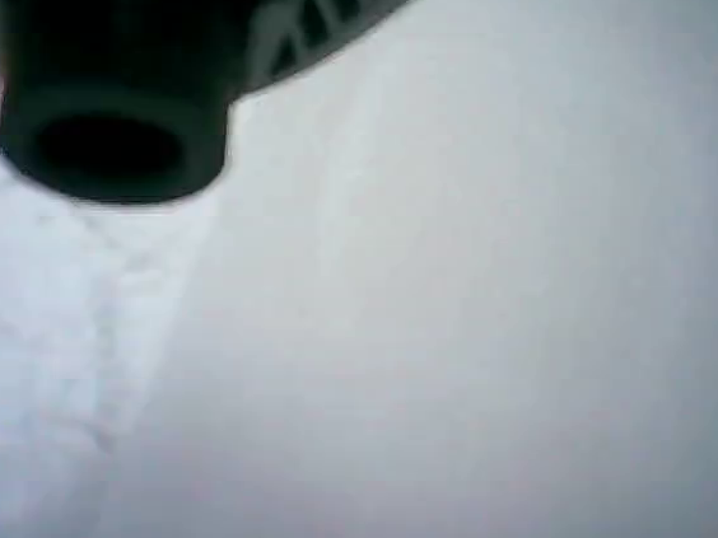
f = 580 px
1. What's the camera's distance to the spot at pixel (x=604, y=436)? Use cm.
Its depth is about 23.2 cm.
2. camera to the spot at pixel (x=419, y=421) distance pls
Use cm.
Maybe 22.6 cm.
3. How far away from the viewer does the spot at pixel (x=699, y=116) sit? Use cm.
The depth is 18.7 cm.
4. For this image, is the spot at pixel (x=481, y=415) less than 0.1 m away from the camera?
No
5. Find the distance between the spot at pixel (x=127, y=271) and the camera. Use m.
The camera is 0.199 m from the spot at pixel (x=127, y=271).
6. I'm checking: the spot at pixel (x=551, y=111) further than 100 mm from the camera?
Yes
